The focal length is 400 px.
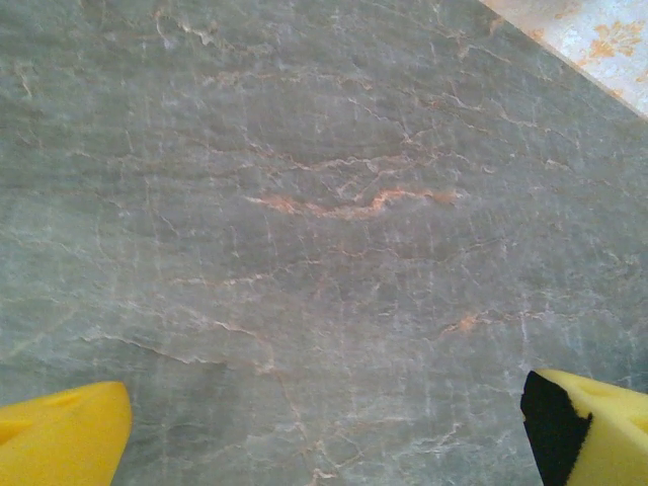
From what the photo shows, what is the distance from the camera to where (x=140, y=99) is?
9.29 inches

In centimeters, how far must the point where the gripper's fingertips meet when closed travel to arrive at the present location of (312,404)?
15.2

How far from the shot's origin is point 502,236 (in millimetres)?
338

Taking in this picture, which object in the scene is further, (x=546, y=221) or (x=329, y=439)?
(x=546, y=221)

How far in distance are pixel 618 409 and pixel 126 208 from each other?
0.22 m

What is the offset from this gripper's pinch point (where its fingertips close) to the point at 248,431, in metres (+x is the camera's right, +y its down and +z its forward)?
(-0.039, 0.067, 0.122)

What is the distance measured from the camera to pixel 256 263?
0.791 ft

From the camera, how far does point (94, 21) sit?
236 millimetres

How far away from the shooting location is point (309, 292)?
25.1cm

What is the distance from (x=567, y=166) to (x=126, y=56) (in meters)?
0.41

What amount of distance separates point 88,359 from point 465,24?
16.82 inches

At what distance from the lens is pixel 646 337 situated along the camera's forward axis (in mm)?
389

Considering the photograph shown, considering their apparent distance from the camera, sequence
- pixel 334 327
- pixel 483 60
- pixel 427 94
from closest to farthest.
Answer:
pixel 334 327, pixel 427 94, pixel 483 60

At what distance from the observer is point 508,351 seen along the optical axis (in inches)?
12.14

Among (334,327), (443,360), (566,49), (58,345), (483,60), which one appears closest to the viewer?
(58,345)

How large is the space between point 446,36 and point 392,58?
0.08 metres

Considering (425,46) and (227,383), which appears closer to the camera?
(227,383)

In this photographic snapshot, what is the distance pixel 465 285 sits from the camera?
1.005ft

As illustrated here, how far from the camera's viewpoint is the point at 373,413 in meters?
0.25

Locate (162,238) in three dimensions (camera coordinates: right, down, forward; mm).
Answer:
(-87, -3, 222)

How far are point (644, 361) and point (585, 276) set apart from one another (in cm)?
10.1

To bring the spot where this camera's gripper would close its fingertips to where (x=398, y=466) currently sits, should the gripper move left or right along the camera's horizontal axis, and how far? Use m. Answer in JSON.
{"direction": "right", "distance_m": 0.048}

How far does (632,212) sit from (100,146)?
0.52 meters

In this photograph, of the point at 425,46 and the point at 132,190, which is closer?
the point at 132,190

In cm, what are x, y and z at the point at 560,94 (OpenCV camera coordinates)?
(26.6, -16.5, 43.5)

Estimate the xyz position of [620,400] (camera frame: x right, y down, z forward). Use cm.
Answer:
(5.5, 2.9, 7.3)

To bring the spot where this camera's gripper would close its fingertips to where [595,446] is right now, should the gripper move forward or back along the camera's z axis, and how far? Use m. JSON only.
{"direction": "back", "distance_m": 0.024}
